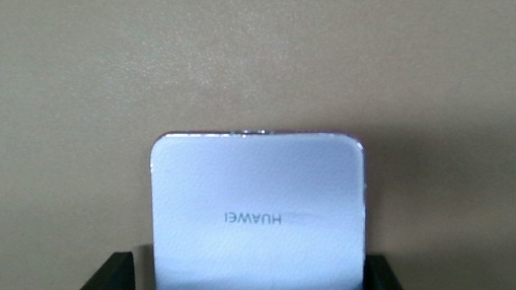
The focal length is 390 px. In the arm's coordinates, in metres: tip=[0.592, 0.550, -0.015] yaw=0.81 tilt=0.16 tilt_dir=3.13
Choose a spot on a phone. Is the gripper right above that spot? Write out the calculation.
Phone: at (258, 247)
Going straight down, the gripper lands at: (253, 265)
Error right in the picture ≈ 0.007 m
Error up in the picture ≈ 0.017 m
Picture right, in the arm's axes = (cos(yaw), sin(yaw)) = (cos(0.81), sin(0.81)) = (0.689, 0.724)
Picture up, in the arm's axes = (-sin(yaw), cos(yaw)) = (-0.724, 0.689)
Move = error right * picture right + error up * picture up = 0.007 * (0.689, 0.724) + 0.017 * (-0.724, 0.689) = (-0.007, 0.017) m
Target = tip + move = (0.592, 0.550) + (-0.007, 0.017) = (0.585, 0.567) m
Length of the move = sqrt((-0.007)^2 + 0.017^2) = 0.018 m
Lined up (within 0.02 m)? 0.018 < 0.02, so yes
